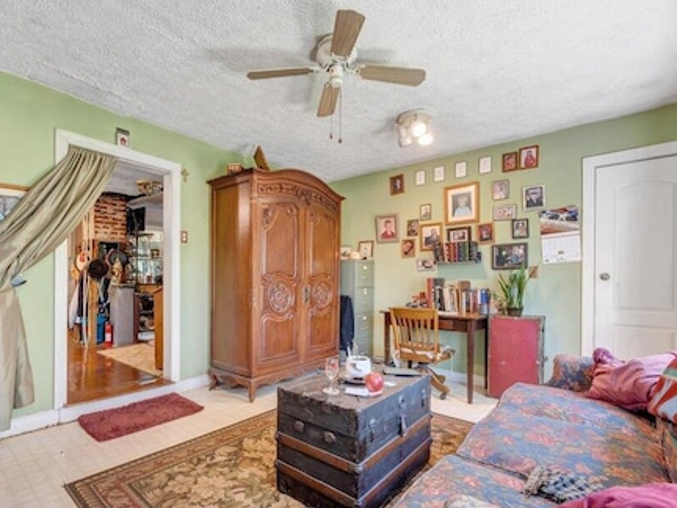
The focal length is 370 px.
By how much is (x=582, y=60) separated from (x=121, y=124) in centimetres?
338

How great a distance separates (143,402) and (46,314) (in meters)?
1.07

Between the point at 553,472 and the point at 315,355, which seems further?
the point at 315,355

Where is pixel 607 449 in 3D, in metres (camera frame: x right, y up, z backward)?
(1.05, -0.78, -1.54)

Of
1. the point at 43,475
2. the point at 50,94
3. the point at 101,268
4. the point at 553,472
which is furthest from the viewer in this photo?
the point at 101,268

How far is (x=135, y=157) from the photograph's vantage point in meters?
3.08

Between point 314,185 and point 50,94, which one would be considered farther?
point 314,185

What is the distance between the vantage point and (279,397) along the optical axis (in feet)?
5.77

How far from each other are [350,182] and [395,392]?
364 centimetres

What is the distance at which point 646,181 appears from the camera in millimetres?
3442

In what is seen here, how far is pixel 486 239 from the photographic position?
4.00m

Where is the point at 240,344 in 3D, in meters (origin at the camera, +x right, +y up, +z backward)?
(-0.91, -0.83, -3.19)

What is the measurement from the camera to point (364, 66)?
87.1 inches

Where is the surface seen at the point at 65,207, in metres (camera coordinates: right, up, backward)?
(-2.04, 0.34, -2.51)

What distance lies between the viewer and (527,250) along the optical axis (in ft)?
12.5

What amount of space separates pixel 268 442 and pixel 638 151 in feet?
12.3

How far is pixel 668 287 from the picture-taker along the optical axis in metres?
3.30

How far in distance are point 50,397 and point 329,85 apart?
9.66ft

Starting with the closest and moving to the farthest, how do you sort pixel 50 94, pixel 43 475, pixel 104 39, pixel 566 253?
pixel 43 475
pixel 104 39
pixel 50 94
pixel 566 253

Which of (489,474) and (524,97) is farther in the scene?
(524,97)

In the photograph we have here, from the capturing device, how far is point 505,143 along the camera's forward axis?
3990 millimetres

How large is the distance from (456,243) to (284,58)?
252 cm

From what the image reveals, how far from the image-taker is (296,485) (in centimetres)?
172
